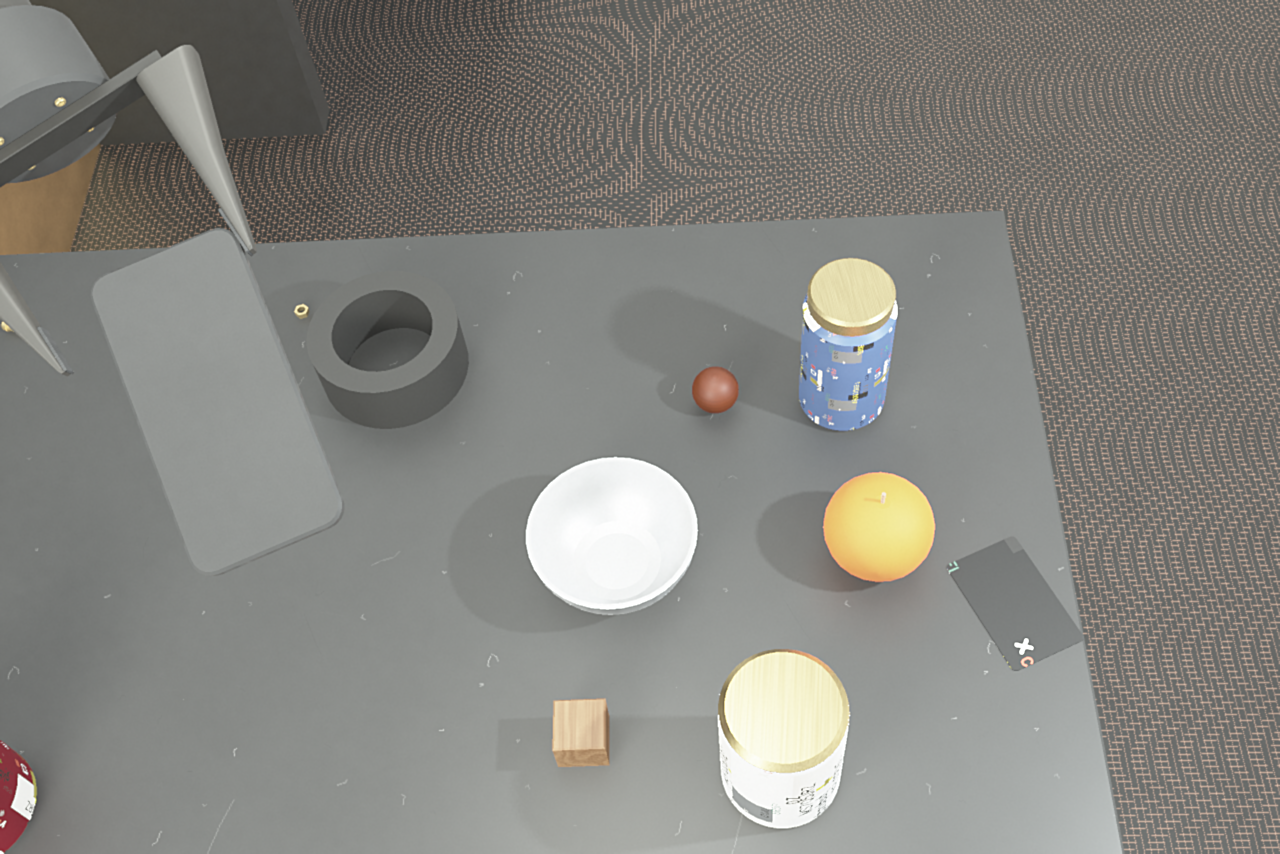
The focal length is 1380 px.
how long is the phone
Give it in centimeters. Reply in plain English. Answer: close to 15.4 cm
Before the grasp: does the phone fit within a 11 cm grip aperture? Reply YES or NO. Answer: YES
So how far away from us is the roll of tape in this picture (centimeters)? Reply in plain English. Answer: It's about 106.4 cm away.
